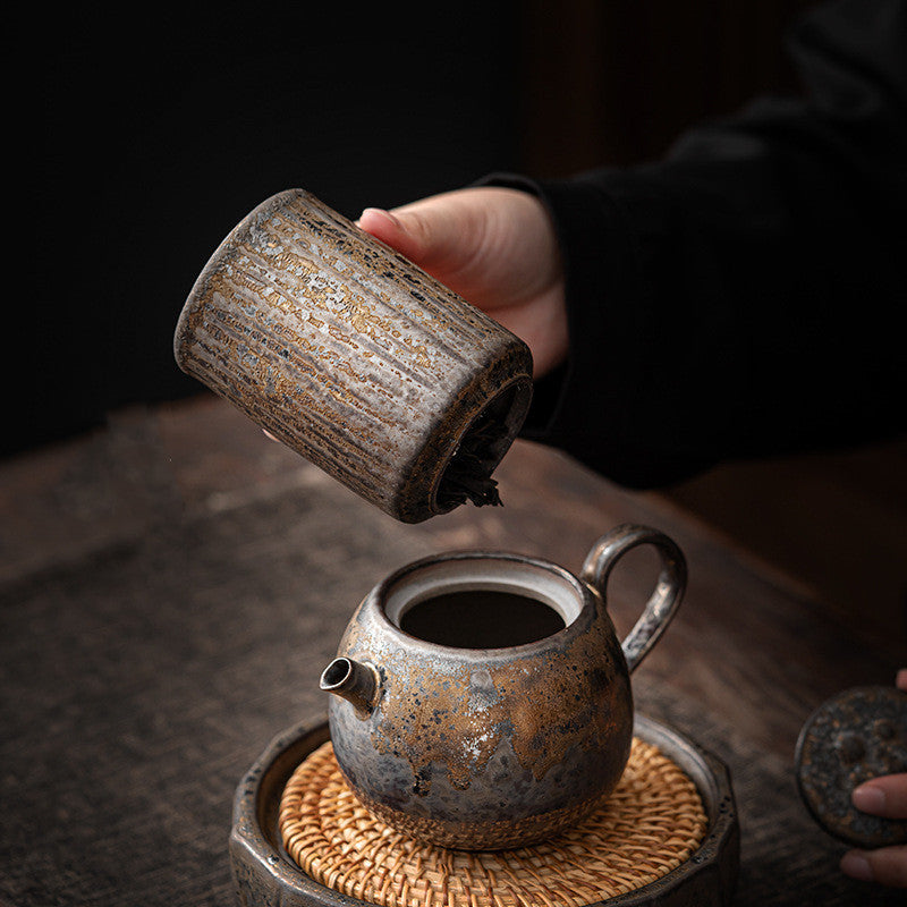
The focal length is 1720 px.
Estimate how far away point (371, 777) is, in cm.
52.6
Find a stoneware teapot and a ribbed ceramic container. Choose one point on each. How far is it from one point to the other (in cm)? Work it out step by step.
Stoneware teapot: pixel (491, 692), depth ≈ 51.2 cm
Ribbed ceramic container: pixel (354, 356), depth ≈ 50.8 cm
Gap in the image plane ≈ 10.8 cm
Depth gap = 51.2 - 50.8 = 0.4 cm
Straight-line distance = √(gap in the image plane² + depth gap²) = √(10.8² + 0.4²) = 10.8 cm
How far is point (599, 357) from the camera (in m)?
0.67
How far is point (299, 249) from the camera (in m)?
0.52
